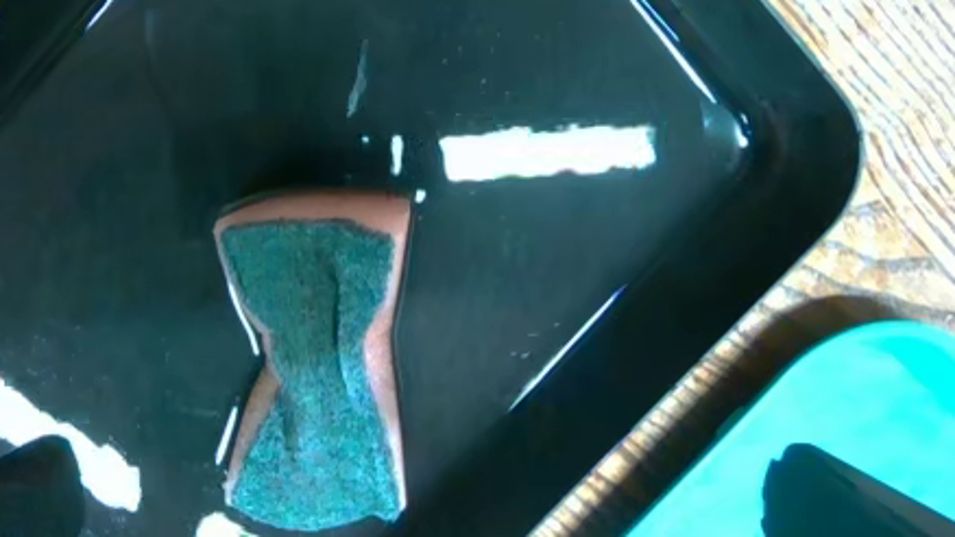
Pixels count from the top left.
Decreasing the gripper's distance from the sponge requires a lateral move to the left.
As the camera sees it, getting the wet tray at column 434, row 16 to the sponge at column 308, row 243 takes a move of 3.1 cm left, 6.2 cm down and 2.6 cm back.
